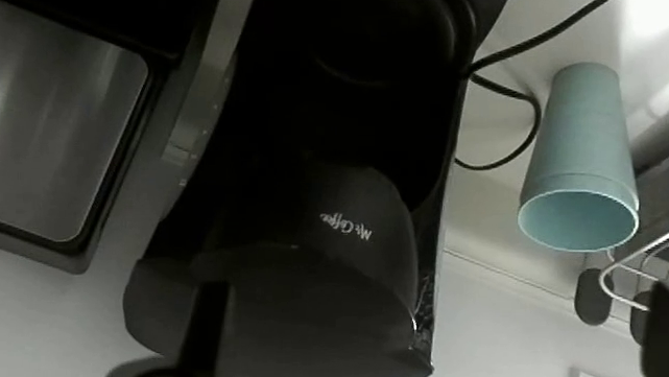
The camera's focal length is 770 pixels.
<question>how far away is the black coffee maker at x=312, y=252 from the camera in this shot
A rough figure will do. Tell me briefly.</question>
<answer>Close to 43 centimeters.</answer>
<question>camera to the spot at pixel x=329, y=263 distance pls
A rough figure will do. Tell me briefly.</question>
<answer>I'd say 43 centimeters.</answer>
<question>Length of the straight line joining the black coffee maker at x=312, y=252 and the pale green cup at x=578, y=138? A rough figure will do. Tell me briefly.</question>
<answer>Just about 28 centimeters.</answer>
<question>Depth estimate for the pale green cup at x=578, y=138, please. A rough figure will do. Tell me briefly.</question>
<answer>Around 61 centimeters.</answer>
<question>For this image, determine the depth of the spot at pixel x=557, y=190. A rough figure will do. Tell me briefly.</question>
<answer>Looks like 59 centimeters.</answer>
<question>Has the spot at pixel x=34, y=338 got more than 30 centimeters of space between it and the camera? Yes or no?</question>
<answer>Yes.</answer>
<question>Tell me how far into the scene the spot at pixel x=613, y=145 sits, measured from the camera. A rough figure will do. Tell me briefly.</question>
<answer>60 centimeters from the camera.</answer>
<question>Measure how far the spot at pixel x=557, y=190 and the spot at pixel x=12, y=332 are from each other. A rough figure will do. Tell me briefly.</question>
<answer>Roughly 44 centimeters.</answer>
